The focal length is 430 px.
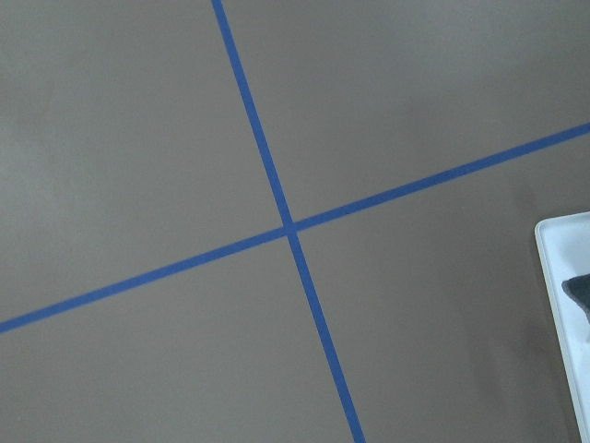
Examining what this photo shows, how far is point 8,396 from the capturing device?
42.2 cm

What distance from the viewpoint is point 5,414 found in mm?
420

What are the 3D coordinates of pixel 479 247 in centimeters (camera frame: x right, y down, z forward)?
(18.0, 2.3, 41.9)

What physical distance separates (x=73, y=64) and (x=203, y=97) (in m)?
0.147

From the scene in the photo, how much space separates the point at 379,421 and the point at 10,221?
16.50 inches

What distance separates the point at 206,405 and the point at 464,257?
28.7cm

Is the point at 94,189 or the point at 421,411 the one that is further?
the point at 94,189

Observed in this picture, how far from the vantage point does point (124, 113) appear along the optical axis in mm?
449

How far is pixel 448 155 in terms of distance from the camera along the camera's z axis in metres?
0.430

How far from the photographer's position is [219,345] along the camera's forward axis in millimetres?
419

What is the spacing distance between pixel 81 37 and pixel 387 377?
0.474m

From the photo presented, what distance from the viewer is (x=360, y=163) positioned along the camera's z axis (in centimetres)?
43.3

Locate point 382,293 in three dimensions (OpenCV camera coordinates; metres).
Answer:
(0.084, 0.068, 0.418)

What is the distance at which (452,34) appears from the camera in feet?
1.458

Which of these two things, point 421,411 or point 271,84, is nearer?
point 421,411

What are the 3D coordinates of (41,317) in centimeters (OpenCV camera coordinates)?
(-25.5, 9.3, 42.9)

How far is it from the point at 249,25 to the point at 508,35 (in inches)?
10.62

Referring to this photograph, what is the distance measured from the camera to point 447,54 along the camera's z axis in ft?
1.451

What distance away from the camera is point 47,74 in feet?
1.501

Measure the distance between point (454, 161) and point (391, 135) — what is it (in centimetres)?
6.7
